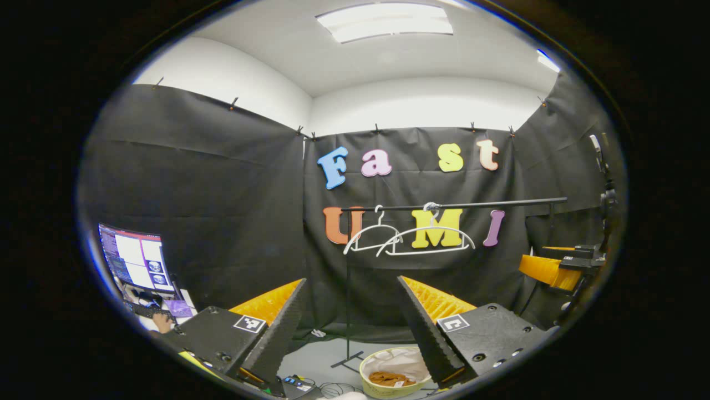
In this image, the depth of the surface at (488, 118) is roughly 1206 millimetres.
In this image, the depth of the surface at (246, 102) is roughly 1192 millimetres.
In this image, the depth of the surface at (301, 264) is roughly 1201 millimetres.
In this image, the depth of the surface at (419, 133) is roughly 1167 millimetres.
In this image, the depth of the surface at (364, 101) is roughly 1768 millimetres.
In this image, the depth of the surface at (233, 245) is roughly 781 millimetres.
